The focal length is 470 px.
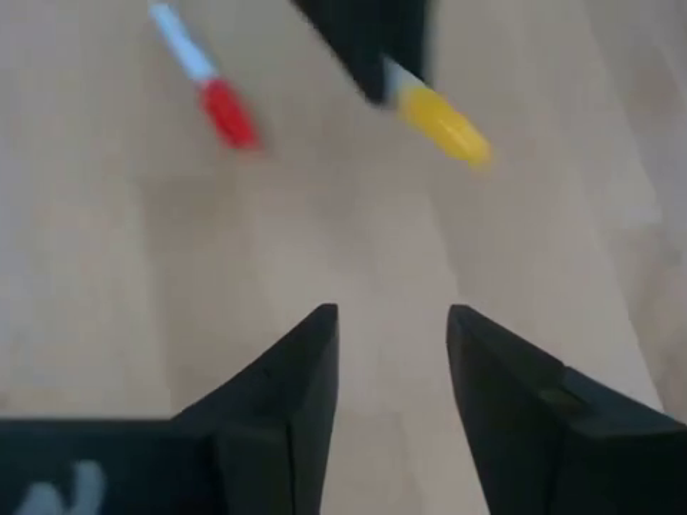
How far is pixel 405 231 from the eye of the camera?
238mm

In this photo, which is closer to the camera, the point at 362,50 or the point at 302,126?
the point at 362,50

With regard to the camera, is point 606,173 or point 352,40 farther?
point 606,173

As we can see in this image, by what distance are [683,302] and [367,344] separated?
18.8 cm

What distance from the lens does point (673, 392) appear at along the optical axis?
247mm

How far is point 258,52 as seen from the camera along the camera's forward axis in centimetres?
24.4

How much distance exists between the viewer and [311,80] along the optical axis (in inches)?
9.71

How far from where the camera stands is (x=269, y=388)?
6.9 centimetres

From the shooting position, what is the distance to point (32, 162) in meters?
0.211

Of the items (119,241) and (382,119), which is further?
(382,119)

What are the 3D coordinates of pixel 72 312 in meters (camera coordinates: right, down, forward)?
(-0.116, 0.024, 0.201)

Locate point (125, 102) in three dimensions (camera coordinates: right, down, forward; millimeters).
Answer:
(-105, -75, 225)

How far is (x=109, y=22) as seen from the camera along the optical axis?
23.2 cm

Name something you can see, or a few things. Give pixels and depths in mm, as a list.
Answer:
- yellow cap (440,122): 140 mm

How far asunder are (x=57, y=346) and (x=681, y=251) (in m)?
0.329

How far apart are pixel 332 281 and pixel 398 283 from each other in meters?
0.033

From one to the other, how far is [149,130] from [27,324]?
3.96 inches

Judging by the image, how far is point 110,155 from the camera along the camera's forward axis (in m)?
0.218
